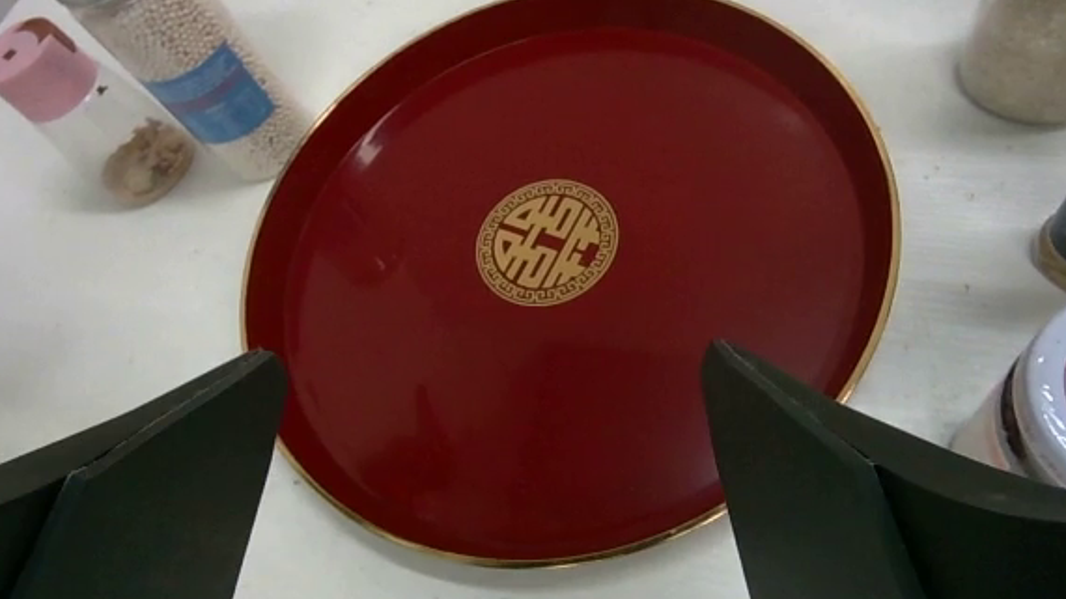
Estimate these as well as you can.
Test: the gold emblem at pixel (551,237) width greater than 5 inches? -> No
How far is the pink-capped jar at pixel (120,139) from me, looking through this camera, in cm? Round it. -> Maybe 42 centimeters.
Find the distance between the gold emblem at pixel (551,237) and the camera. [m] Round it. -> Close to 0.35 meters.
